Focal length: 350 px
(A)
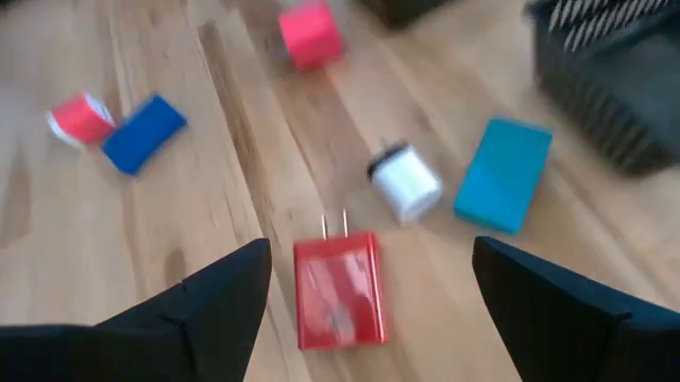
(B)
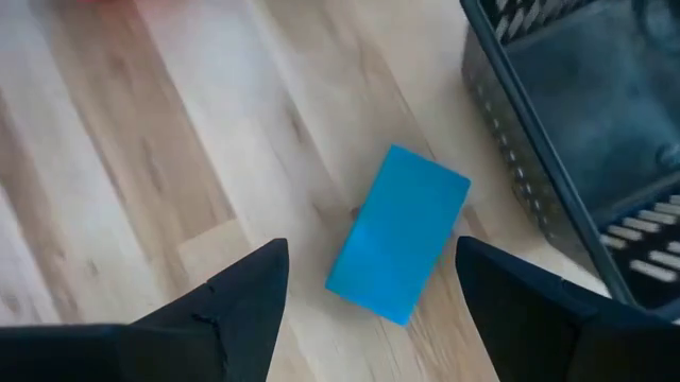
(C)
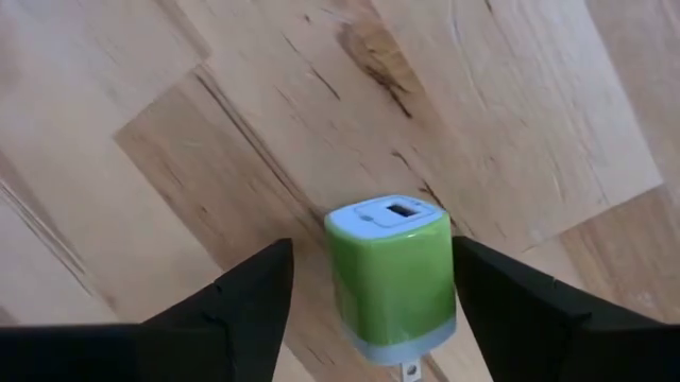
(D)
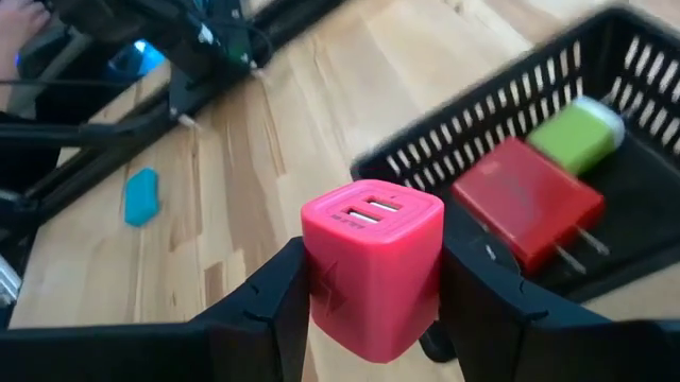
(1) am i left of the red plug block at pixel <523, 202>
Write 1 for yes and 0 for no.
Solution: 1
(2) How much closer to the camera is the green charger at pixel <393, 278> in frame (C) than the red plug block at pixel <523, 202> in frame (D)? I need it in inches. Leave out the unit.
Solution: 3.3
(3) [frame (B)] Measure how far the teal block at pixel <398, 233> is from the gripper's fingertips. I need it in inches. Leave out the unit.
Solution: 1.0
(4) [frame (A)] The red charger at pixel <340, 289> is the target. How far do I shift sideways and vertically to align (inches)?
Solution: left 0.5, then down 2.0
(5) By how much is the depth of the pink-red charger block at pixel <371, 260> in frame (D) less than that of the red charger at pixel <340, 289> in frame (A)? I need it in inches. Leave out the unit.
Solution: 3.6
